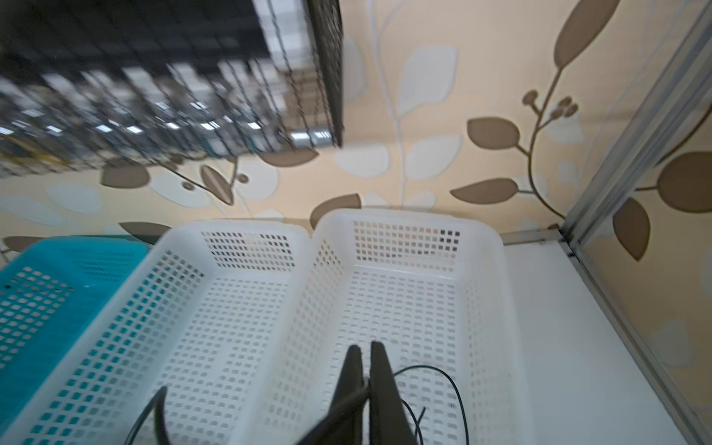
the surface at (568, 250) z distance from camera (inches): 17
farther of the surface at (490, 81) and the surface at (125, 421): surface at (125, 421)
camera-to-surface at (655, 122) distance (inches): 12
the surface at (389, 200) depth estimate (inches): 16
the surface at (426, 273) depth (inches): 16
the surface at (597, 353) distance to camera (inches): 13
